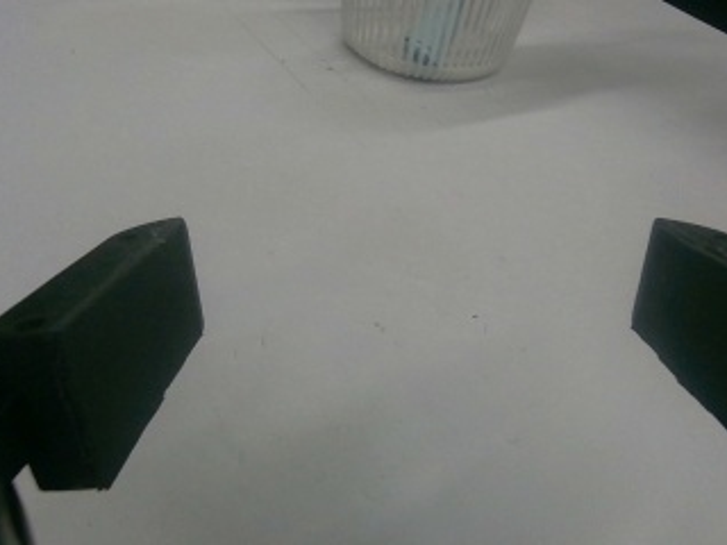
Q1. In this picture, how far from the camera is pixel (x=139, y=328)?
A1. 7.6 centimetres

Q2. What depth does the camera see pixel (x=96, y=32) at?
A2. 31.0 centimetres

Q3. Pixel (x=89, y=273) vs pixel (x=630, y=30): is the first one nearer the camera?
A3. Yes

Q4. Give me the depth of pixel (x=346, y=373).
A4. 17.0 centimetres

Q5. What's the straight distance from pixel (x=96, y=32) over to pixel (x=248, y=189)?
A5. 17.4 centimetres

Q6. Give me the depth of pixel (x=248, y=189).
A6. 23.0 centimetres

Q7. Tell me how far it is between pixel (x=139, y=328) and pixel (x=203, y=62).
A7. 27.4 centimetres

